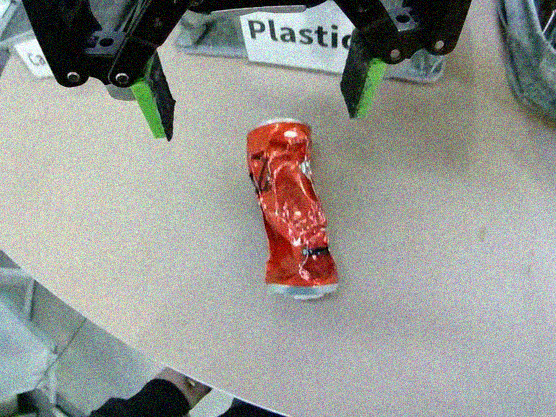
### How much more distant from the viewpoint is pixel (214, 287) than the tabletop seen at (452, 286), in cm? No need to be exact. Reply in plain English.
4 cm farther.

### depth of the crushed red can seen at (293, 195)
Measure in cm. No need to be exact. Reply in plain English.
Approximately 22 cm.

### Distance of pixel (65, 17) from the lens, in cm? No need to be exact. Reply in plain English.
Depth: 6 cm.

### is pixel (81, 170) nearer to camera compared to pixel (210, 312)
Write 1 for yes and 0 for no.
0

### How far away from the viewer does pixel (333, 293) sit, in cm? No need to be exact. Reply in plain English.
I'd say 24 cm.

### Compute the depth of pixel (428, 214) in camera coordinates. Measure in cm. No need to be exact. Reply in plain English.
The depth is 23 cm.

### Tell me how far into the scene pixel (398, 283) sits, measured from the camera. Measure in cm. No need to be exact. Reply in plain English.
Around 23 cm.

